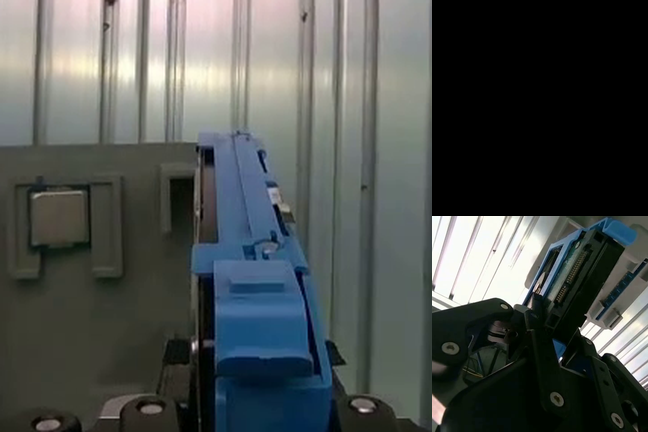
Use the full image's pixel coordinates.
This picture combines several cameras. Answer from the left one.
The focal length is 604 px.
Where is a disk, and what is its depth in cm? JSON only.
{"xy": [249, 281], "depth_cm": 12.3}
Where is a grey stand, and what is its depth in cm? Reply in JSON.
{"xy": [31, 340], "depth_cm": 35.0}
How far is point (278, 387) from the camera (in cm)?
11.2
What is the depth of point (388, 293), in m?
0.366
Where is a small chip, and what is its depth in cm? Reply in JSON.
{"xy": [57, 216], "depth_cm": 34.4}
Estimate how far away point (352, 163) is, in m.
0.368
